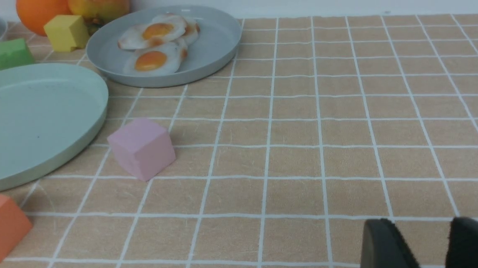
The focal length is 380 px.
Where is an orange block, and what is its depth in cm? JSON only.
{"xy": [12, 222], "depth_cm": 26.8}
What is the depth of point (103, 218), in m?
0.291
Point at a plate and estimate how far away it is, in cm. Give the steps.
Location: (212, 51)
Edge pixels: (87, 56), (240, 38)
Apparent size = √((240 - 87)² + (56 - 38)²) = 154 px
Real size ≈ 18.1 cm
Distance from the camera = focal length · real size / apparent size = 380 · 18.1 / 154 = 44.7 cm
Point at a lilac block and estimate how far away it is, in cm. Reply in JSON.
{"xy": [140, 142], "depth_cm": 30.1}
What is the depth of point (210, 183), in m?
0.311
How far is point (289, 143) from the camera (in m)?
0.343
